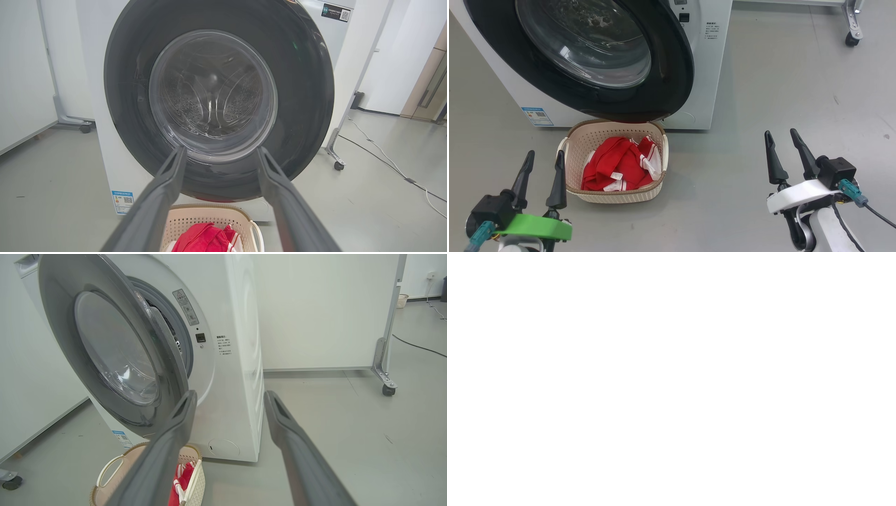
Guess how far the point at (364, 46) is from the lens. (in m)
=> 0.841
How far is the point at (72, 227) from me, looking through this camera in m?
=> 0.515
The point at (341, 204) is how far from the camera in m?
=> 0.748
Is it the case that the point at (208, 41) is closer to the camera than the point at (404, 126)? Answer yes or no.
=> Yes.
